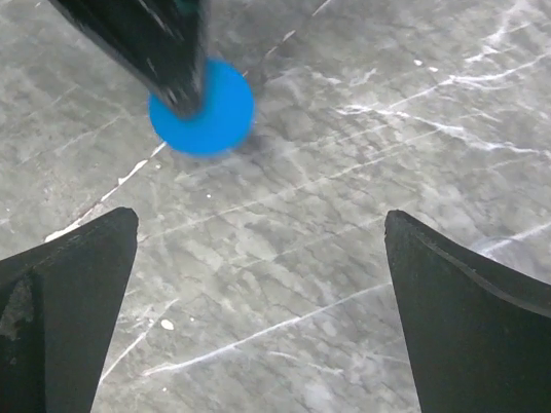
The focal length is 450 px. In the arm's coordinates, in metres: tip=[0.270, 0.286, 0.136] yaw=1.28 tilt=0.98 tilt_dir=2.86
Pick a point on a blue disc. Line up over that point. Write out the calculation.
Blue disc: at (208, 135)
Spot straight below the gripper: (268, 218)
Error right in the picture ≈ -0.028 m
Error up in the picture ≈ 0.041 m
Picture right, in the arm's axes = (cos(yaw), sin(yaw)) = (cos(1.28), sin(1.28)) = (0.287, 0.958)
Picture up, in the arm's axes = (-sin(yaw), cos(yaw)) = (-0.958, 0.287)
Move = error right * picture right + error up * picture up = -0.028 * (0.287, 0.958) + 0.041 * (-0.958, 0.287) = (-0.047, -0.015) m
New position = tip + move = (0.270, 0.286) + (-0.047, -0.015) = (0.223, 0.271) m
Distance to move = sqrt((-0.047)^2 + (-0.015)^2) = 0.049 m
Already lined up (within 0.02 m)? 0.049 >= 0.02, so no
